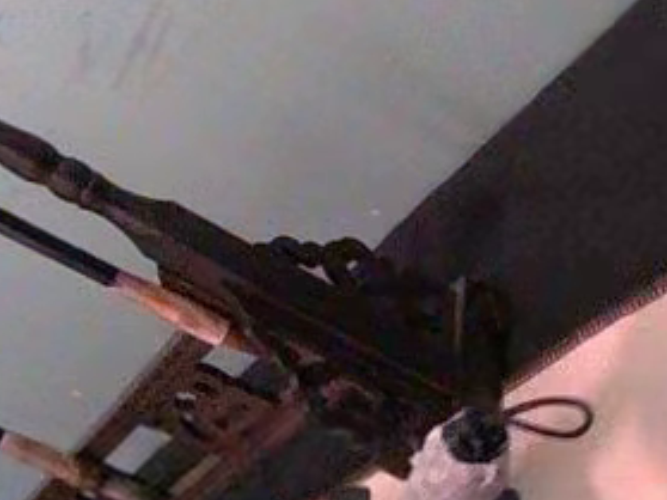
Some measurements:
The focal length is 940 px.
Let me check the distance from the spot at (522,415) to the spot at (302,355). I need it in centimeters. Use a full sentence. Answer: distance from the spot at (522,415) to the spot at (302,355) is roughly 7.9 cm
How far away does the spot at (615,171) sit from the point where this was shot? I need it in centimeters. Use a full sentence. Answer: The depth of the spot at (615,171) is 33.6 cm.
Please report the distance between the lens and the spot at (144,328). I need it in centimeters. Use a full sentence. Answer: The spot at (144,328) has a depth from the camera of 61.1 cm.
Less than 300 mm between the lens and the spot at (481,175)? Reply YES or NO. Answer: NO
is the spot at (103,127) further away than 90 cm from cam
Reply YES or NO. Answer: NO
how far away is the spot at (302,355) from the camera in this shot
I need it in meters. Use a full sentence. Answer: The camera sees the spot at (302,355) at a depth of 0.293 m.
